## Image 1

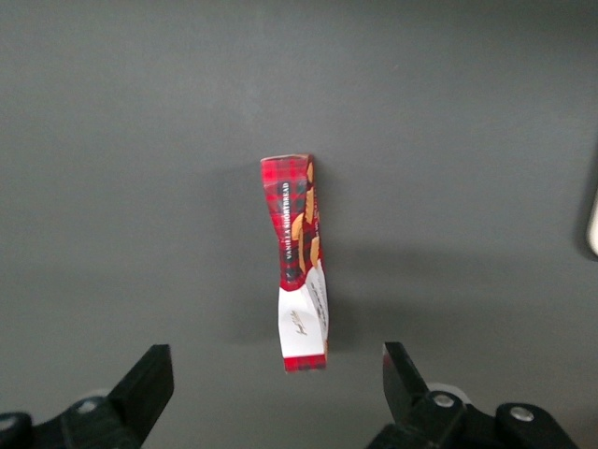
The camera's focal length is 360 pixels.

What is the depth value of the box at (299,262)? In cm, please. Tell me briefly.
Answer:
Looks like 34.6 cm.
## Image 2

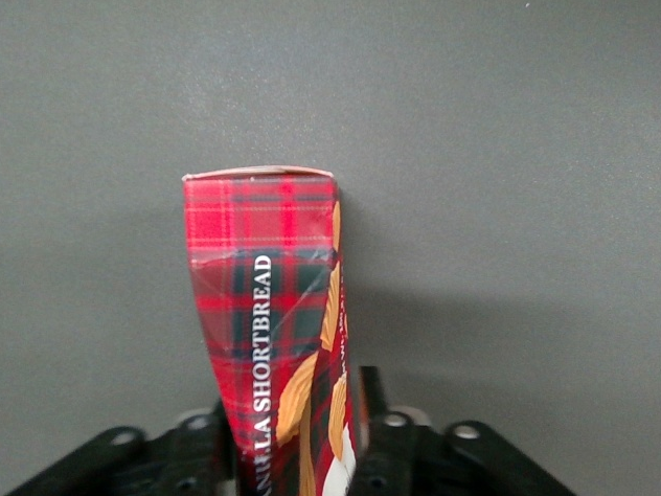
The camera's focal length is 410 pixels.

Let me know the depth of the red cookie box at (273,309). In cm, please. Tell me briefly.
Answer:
The red cookie box at (273,309) sits about 10.5 cm away.
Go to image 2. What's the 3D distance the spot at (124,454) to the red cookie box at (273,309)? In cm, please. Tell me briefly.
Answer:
5.3 cm
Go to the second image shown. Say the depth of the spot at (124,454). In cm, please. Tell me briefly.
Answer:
Close to 10.3 cm.
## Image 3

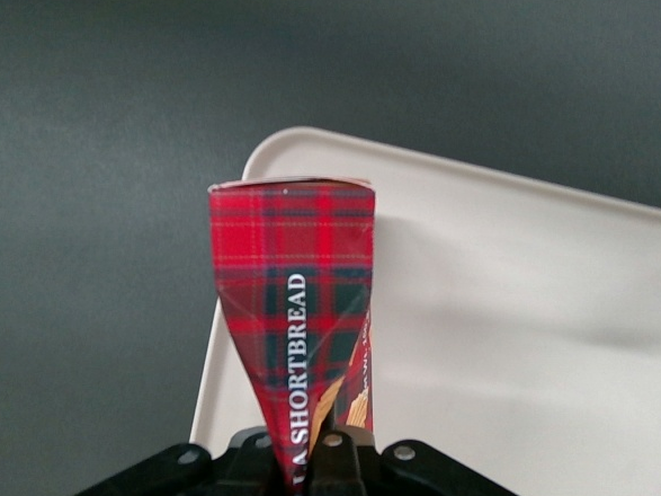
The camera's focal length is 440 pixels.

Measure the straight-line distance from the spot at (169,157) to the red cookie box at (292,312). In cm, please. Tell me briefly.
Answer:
I get 18.1 cm.
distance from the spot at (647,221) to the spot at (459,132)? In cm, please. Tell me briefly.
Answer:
approx 12.8 cm
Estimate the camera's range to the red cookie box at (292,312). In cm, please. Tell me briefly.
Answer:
Looks like 10.5 cm.
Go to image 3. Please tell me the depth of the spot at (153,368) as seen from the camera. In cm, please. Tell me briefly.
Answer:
I'd estimate 25.5 cm.
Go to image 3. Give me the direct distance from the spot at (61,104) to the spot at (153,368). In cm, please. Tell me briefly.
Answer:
It comes to 15.8 cm.
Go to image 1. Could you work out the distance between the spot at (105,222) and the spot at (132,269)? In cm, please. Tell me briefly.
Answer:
That's roughly 6.6 cm.
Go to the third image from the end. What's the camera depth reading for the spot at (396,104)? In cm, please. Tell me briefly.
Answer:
Roughly 39.6 cm.
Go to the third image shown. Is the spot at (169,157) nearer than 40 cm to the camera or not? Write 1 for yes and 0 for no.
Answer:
1
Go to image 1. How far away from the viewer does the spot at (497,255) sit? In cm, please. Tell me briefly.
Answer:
It's 42.3 cm away.
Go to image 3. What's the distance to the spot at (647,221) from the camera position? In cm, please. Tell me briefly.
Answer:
That's 26.2 cm.
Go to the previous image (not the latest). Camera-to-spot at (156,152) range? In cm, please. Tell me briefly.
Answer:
Approximately 20.2 cm.
